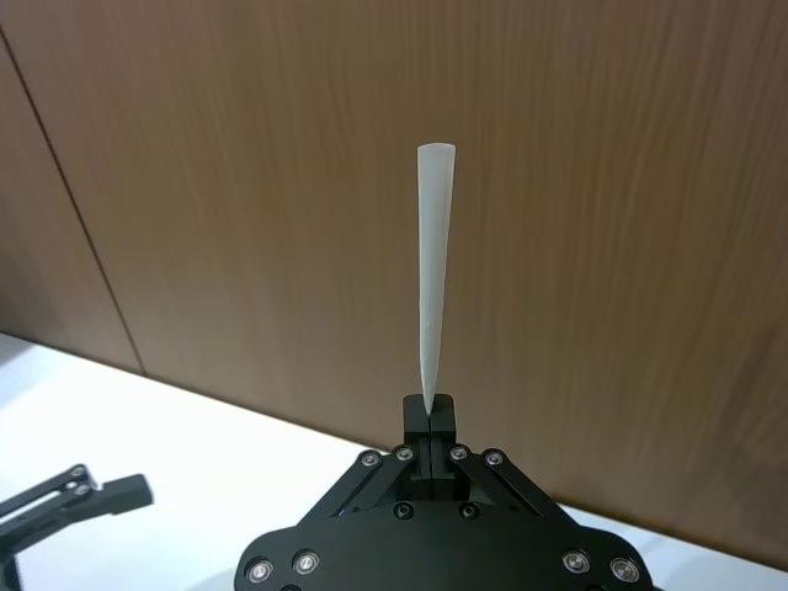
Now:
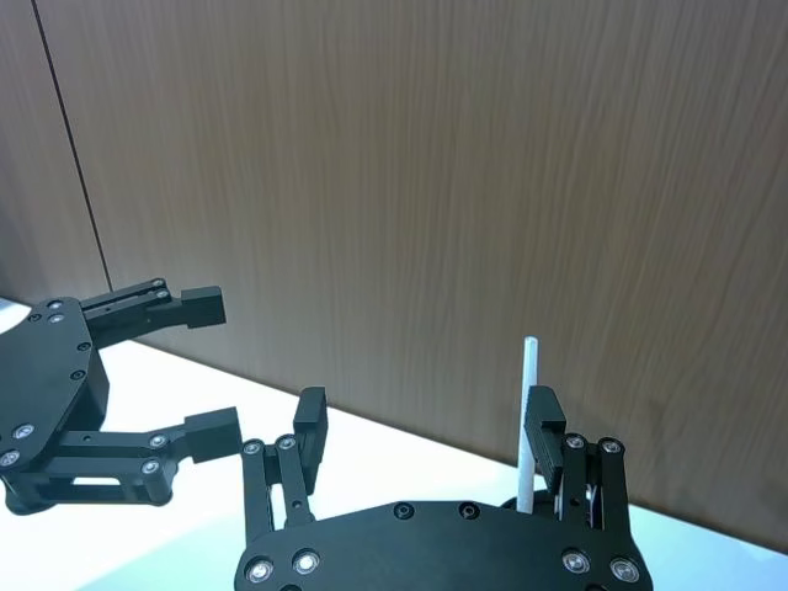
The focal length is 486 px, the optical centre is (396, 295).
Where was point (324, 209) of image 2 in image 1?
[344, 255]
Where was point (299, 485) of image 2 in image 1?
on the gripper
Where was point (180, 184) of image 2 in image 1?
[187, 230]
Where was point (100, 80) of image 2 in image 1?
[89, 127]
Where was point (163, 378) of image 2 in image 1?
[191, 424]
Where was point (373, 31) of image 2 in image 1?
[386, 63]
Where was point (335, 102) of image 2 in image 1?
[348, 143]
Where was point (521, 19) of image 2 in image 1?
[563, 43]
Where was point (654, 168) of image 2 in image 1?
[729, 207]
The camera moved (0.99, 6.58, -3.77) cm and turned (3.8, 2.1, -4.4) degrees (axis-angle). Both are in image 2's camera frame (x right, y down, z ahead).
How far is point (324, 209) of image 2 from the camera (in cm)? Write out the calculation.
In image 1: (344, 255)
Lens distortion: small
Corrected for the turn = (344, 255) rotated by (-3.8, -2.1, 4.4) degrees = (328, 283)
Shift in y = 283 - 209 = 74 px
Pixels from centre = 283 - 295 = -12 px
Depth = (focal length · move down - pixels from centre · move ahead) / shift = (486 · 6.58 - (-12) · (-3.77)) / 74 = (3197.88 - 45.24) / 74 = 3152.64 / 74 = 42.6 cm
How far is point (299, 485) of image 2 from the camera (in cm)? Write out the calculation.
In image 1: it moves with the camera, so can't triangulate
Estimated depth ≈ 13.3 cm
